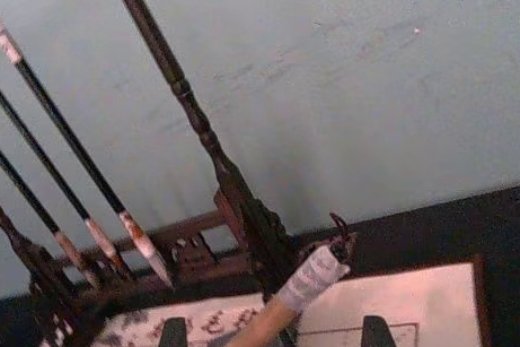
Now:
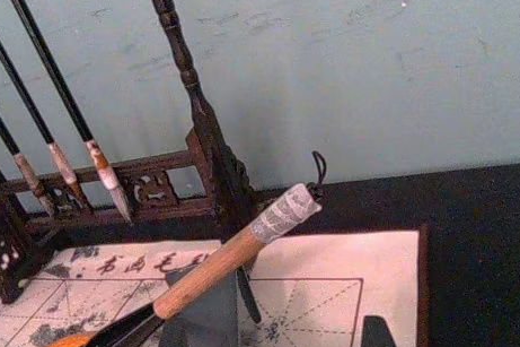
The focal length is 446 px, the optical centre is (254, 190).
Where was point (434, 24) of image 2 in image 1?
[452, 44]
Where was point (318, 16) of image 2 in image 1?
[331, 55]
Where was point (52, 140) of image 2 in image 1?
[88, 216]
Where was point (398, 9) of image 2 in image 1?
[412, 36]
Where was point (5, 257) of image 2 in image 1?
[58, 331]
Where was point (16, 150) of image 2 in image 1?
[56, 230]
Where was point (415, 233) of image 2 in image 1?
[469, 266]
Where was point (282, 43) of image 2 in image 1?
[299, 87]
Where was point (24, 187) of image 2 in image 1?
[68, 263]
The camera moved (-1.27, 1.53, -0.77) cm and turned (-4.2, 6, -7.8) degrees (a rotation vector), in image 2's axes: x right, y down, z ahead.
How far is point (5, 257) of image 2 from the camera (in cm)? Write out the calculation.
In image 1: (58, 331)
Lens distortion: small
Without the rotation = (58, 331) rotated by (4.2, -6, 7.8) degrees = (-12, 271)
Shift in x = -12 - 5 = -17 px
Pixels from centre = -12 - 254 = -266 px
Depth = (focal length * move right - pixels from centre * move ahead) / shift = (446 * (-1.27) - (-266) * (-0.77)) / (-17) = (-566.42 - 204.82) / (-17) = -771.24 / (-17) = 45.4 cm
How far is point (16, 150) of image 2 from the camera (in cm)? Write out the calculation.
In image 1: (56, 230)
Lens distortion: small
Without the rotation = (56, 230) rotated by (4.2, -6, 7.8) degrees = (-4, 167)
Shift in x = -4 - 16 = -20 px
Pixels from centre = -4 - 254 = -258 px
Depth = (focal length * move right - pixels from centre * move ahead) / shift = (446 * (-1.27) - (-258) * (-0.77)) / (-20) = (-566.42 - 198.66) / (-20) = -765.08 / (-20) = 38.3 cm
